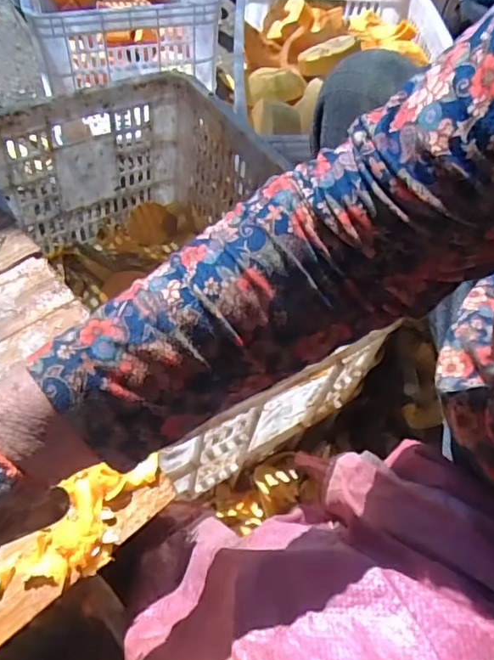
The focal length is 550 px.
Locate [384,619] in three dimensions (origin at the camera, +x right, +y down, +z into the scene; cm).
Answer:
(7.7, 16.3, 32.8)

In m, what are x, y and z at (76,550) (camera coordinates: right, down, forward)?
(-0.110, 0.141, 0.361)

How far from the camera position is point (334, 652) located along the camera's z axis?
31.4 centimetres

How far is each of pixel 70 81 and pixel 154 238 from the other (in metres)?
0.323

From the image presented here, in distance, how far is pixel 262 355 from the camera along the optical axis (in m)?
0.287

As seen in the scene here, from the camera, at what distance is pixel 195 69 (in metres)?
0.983

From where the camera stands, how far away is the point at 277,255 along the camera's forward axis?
0.274 meters

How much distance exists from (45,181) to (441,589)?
0.702 metres

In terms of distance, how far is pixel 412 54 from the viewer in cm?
90.7

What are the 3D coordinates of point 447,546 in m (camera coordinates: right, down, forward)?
(0.128, 0.138, 0.368)

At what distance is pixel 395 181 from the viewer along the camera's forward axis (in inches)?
9.41

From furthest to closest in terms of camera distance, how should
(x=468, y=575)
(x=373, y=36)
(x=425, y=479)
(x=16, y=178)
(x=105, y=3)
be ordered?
(x=105, y=3)
(x=373, y=36)
(x=16, y=178)
(x=425, y=479)
(x=468, y=575)

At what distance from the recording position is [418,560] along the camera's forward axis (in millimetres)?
364

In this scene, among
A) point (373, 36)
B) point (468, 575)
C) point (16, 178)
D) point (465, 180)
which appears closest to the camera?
point (465, 180)

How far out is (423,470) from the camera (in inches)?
15.97

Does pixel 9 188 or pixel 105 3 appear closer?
pixel 9 188

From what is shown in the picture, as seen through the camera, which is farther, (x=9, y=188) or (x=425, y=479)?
(x=9, y=188)

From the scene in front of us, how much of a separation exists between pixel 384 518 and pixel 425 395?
48.3cm

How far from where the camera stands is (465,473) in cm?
39.6

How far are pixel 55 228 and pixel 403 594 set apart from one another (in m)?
0.722

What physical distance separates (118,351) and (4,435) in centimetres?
6.0

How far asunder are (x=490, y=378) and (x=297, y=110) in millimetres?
526

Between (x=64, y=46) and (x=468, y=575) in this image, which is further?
(x=64, y=46)
